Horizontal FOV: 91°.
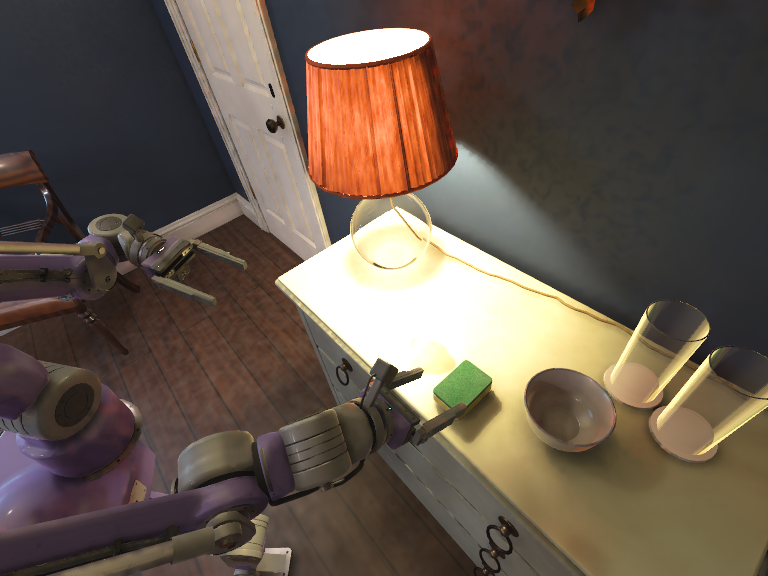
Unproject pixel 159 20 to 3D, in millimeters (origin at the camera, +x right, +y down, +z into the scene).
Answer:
(-1165, -1388, 1958)

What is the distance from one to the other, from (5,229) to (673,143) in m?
2.535

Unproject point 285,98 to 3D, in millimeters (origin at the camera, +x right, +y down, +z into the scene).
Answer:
(-349, -672, 1338)

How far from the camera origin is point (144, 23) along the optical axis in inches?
75.81

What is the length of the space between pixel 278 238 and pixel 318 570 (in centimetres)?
184.2

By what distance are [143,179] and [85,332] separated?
0.937 meters

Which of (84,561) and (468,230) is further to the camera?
(468,230)

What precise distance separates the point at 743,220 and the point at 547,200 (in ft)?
0.999

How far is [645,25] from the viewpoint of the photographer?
0.509 meters

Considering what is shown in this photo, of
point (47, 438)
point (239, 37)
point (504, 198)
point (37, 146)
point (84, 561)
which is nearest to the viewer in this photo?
point (84, 561)

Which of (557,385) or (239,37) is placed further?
(239,37)

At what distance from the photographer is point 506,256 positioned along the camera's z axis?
95.1 centimetres

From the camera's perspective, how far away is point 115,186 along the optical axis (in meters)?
2.184

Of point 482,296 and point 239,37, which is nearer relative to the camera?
point 482,296

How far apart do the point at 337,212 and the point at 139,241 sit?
3.163ft

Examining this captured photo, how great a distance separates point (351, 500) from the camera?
4.413ft

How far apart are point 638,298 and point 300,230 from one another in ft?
5.497

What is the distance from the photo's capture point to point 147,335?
2026mm

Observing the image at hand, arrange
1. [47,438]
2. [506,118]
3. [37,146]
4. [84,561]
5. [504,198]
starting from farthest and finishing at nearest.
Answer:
[37,146] > [504,198] > [506,118] > [47,438] > [84,561]

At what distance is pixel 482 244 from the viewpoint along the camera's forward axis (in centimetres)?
99.6

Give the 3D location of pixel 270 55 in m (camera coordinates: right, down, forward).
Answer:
(-0.375, -0.768, 1.248)

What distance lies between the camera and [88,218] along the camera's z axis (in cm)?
217.3

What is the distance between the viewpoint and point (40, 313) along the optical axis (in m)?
1.634
